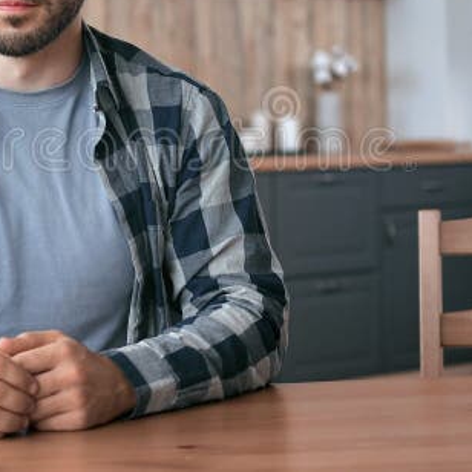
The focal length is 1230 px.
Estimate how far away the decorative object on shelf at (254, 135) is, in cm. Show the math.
Edge pixels: (256, 109), (256, 155)
Physical size ≈ 17.5 cm
Size in pixels = 155 − 109 = 46 px
Distance from the camera = focal length × physical size ÷ size in pixels = 1230 × 17.5 ÷ 46 = 467.9 cm
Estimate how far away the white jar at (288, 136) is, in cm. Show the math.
Edge pixels: (288, 113), (288, 153)
Physical size ≈ 15.5 cm
Size in pixels = 153 − 113 = 40 px
Distance from the camera = focal length × physical size ÷ size in pixels = 1230 × 15.5 ÷ 40 = 476.6 cm
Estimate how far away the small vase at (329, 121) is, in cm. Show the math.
Edge pixels: (328, 89), (331, 155)
Physical size ≈ 26.3 cm
Size in pixels = √((331 − 328)² + (155 − 89)²) = 66 px
Distance from the camera = focal length × physical size ÷ size in pixels = 1230 × 26.3 ÷ 66 = 490.1 cm
